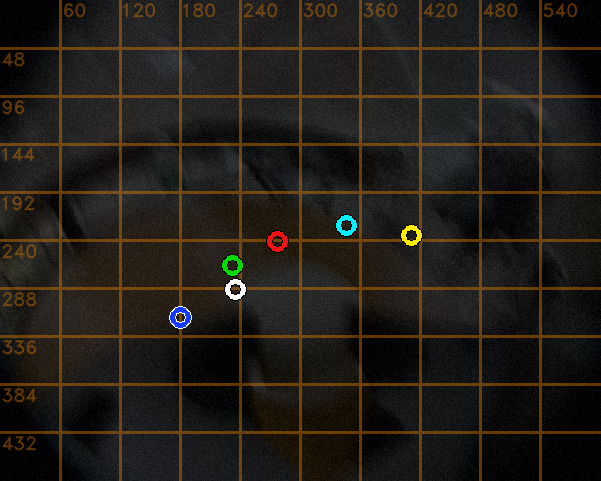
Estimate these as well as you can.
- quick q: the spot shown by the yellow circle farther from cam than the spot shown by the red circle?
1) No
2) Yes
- 2) Yes
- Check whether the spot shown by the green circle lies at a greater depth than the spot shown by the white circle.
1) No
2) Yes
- 2) Yes
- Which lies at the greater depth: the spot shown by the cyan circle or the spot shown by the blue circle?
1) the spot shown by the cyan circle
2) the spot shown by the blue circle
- 1) the spot shown by the cyan circle
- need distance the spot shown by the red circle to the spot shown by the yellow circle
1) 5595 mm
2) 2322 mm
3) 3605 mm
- 2) 2322 mm
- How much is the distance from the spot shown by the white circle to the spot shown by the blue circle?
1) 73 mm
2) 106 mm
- 1) 73 mm
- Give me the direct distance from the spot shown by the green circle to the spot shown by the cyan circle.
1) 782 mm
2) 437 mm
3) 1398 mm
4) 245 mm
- 4) 245 mm
